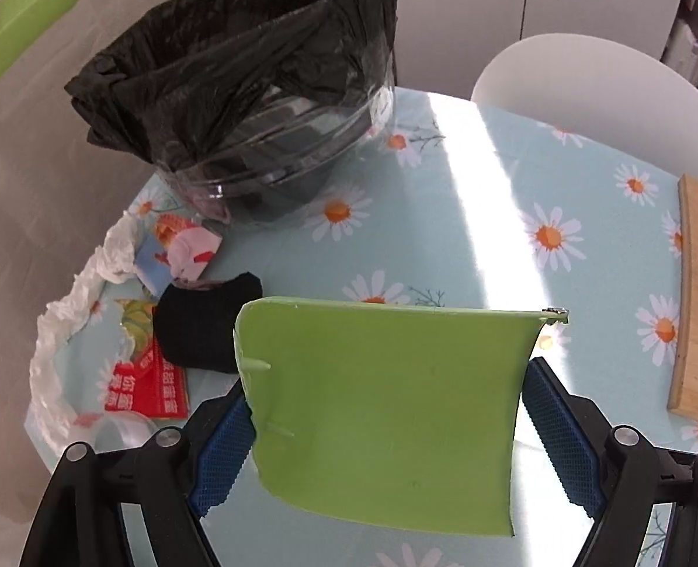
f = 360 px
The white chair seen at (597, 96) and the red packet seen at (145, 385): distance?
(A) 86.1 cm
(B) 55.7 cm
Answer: (B) 55.7 cm
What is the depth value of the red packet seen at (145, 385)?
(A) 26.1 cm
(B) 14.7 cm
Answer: (A) 26.1 cm
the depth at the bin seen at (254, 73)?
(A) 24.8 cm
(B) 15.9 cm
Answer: (B) 15.9 cm
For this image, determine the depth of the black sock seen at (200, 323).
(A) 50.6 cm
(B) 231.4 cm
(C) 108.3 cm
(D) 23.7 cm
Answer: (D) 23.7 cm
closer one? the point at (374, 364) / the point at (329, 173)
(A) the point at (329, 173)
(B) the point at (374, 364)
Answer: (B) the point at (374, 364)
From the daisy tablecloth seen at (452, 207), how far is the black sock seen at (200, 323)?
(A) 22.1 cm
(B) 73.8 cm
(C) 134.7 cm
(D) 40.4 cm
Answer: (A) 22.1 cm
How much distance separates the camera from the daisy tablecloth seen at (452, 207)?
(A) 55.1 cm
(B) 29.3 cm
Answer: (B) 29.3 cm
